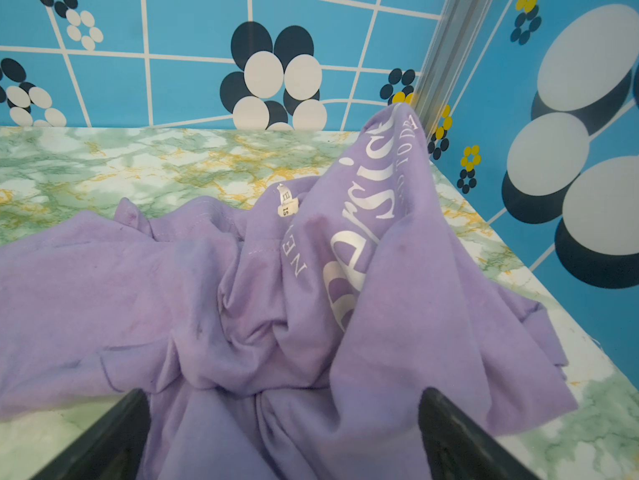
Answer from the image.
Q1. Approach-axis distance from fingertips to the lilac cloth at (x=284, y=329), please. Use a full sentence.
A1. Counting only the direction the gripper points, the lilac cloth at (x=284, y=329) is ahead of the jaw tips by 2.0 inches.

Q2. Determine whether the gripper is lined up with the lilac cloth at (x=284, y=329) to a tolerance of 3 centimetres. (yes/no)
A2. yes

